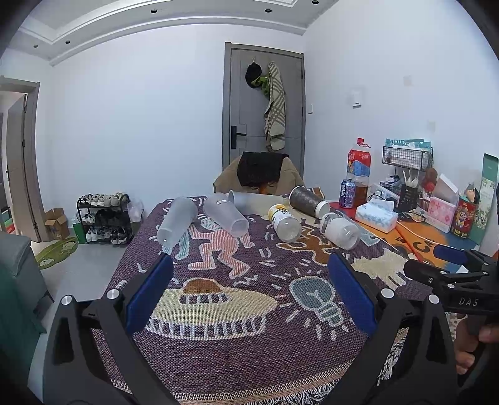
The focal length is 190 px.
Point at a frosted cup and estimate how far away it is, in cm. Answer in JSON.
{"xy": [219, 208], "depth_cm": 54.1}
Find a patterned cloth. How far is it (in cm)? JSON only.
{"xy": [250, 321], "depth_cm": 24.7}
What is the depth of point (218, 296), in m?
0.30
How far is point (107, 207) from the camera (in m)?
1.54
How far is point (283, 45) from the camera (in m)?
1.65
